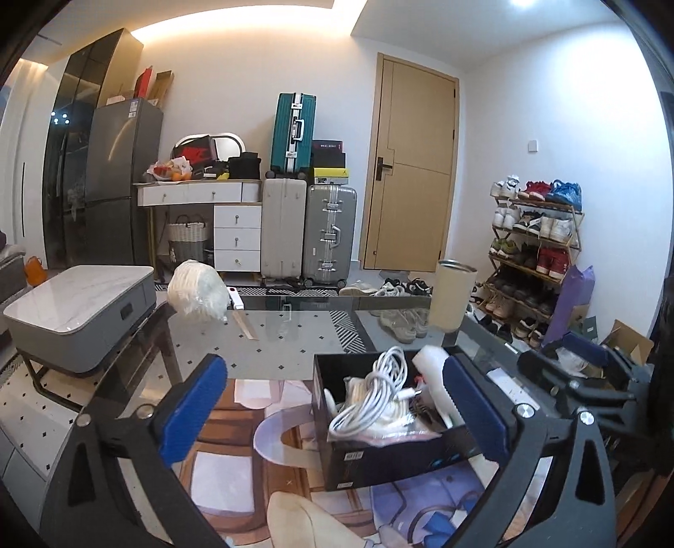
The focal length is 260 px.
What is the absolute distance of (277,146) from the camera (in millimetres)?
1549

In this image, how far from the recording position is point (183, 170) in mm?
1507

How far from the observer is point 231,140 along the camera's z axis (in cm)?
177.3

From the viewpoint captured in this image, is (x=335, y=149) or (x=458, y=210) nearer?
(x=335, y=149)

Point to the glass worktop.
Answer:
[295,337]

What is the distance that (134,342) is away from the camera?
320mm

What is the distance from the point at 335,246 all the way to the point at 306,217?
0.280 m

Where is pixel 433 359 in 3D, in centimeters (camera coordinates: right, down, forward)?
(9.3, 7.5, 22.6)

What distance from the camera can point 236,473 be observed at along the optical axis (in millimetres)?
170

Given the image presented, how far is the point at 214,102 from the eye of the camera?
165.9cm

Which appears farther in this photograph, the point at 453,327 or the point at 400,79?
the point at 400,79

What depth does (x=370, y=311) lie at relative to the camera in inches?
21.66

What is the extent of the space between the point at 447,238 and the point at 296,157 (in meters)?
1.719

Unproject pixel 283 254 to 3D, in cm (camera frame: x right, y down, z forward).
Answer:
(-36.2, -17.6, 176.8)

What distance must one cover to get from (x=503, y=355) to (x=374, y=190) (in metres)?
2.021

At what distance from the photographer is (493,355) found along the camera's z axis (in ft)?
1.408

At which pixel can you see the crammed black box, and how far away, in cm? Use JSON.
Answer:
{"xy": [379, 460], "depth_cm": 15.7}

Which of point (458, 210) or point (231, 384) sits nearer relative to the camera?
point (231, 384)

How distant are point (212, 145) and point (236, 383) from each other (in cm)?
202.7
